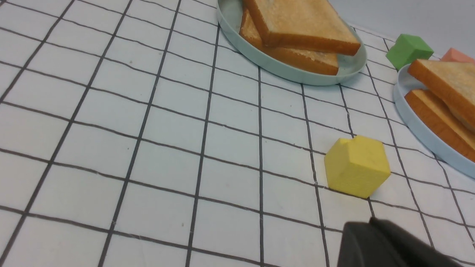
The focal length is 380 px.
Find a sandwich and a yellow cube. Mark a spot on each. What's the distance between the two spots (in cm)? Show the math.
Sandwich: pixel (450, 94), depth ≈ 40.6 cm
Yellow cube: pixel (356, 166), depth ≈ 28.7 cm
Offset in the image plane ≈ 15.9 cm
Depth offset = 40.6 - 28.7 = 11.9 cm
Total distance = sqrt(offset in the image plane^2 + depth offset^2) = sqrt(15.9^2 + 11.9^2) = 19.9 cm
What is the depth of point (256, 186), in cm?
28.5
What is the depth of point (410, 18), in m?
0.549
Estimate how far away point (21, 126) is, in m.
0.255
